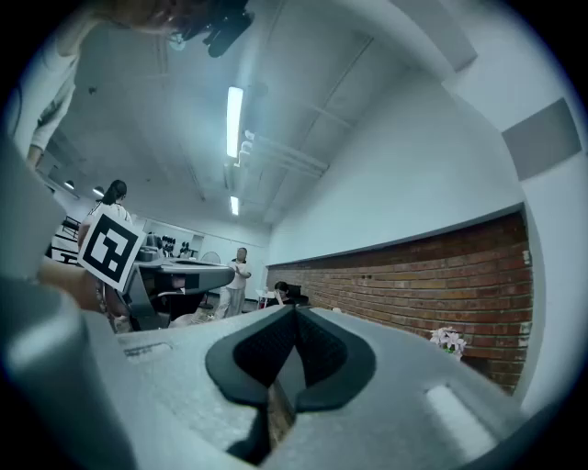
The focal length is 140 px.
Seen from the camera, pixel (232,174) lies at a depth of two hundred seventy-five centimetres.
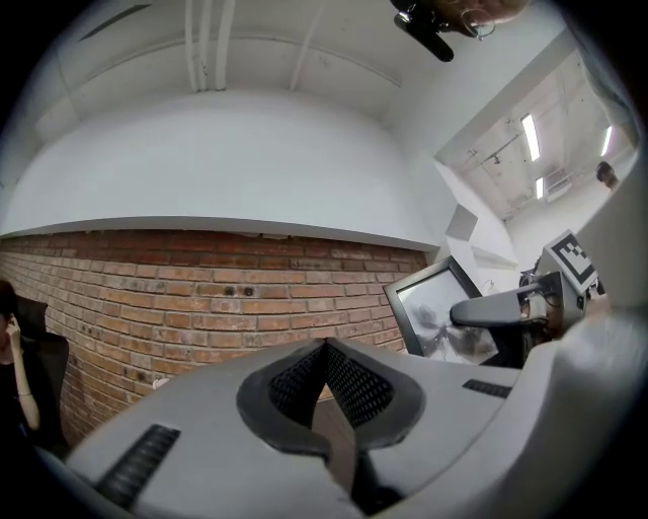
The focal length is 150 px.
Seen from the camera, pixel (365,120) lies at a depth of one hundred twenty-seven centimetres.
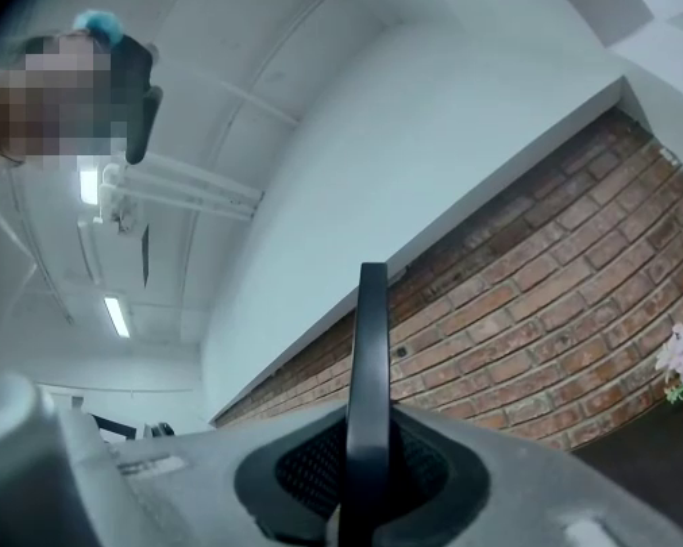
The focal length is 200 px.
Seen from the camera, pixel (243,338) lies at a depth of one hundred forty-six centimetres.
